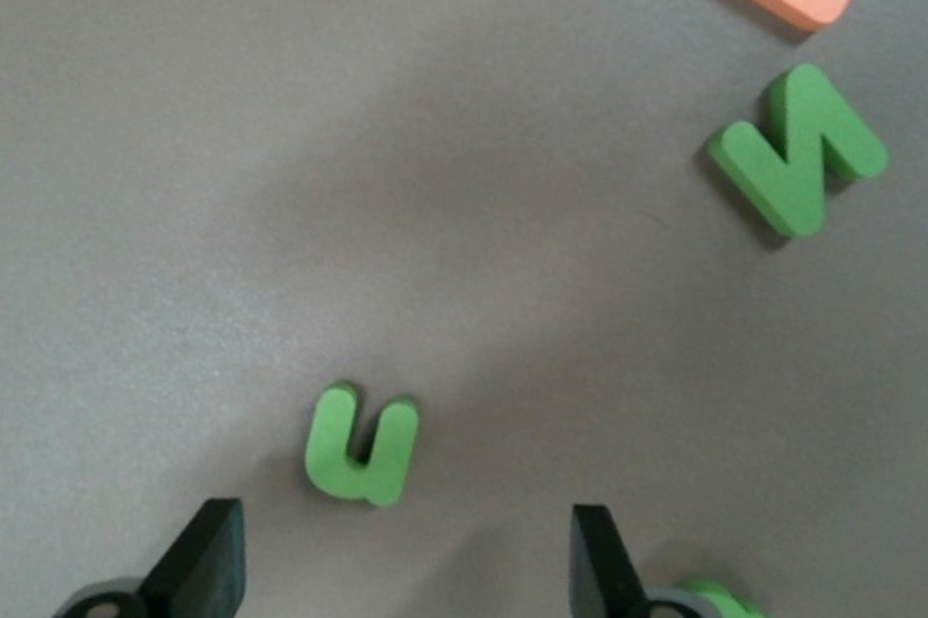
### Which way must you shift to be aligned with the small green letter at pixel (328,456): left or right?
left

### Looking at the wrist feed, should the fingers be moved up or down to point at the small green letter at pixel (328,456)?
up

